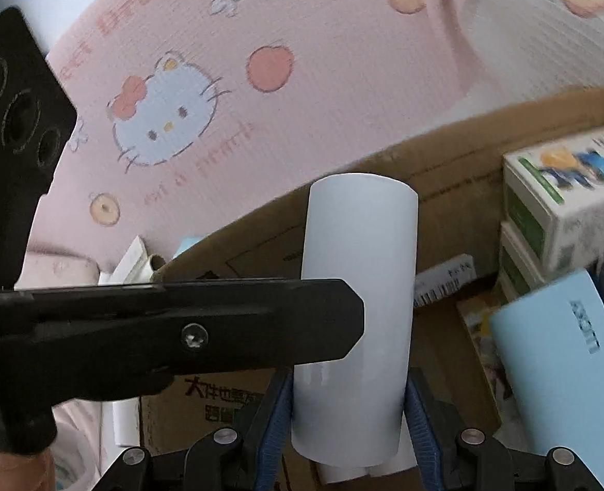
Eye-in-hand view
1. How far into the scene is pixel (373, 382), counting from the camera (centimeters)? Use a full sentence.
The camera sees pixel (373, 382) at a depth of 9.0 cm.
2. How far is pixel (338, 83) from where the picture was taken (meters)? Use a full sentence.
In camera coordinates, pixel (338, 83) has a depth of 0.349 m.
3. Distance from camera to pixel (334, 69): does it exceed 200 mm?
yes
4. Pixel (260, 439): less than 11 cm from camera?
yes
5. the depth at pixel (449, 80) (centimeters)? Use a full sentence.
The camera sees pixel (449, 80) at a depth of 27.0 cm.
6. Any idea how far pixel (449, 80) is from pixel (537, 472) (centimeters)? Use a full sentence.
In the real scene, pixel (449, 80) and pixel (537, 472) are separated by 33.2 cm, point to point.
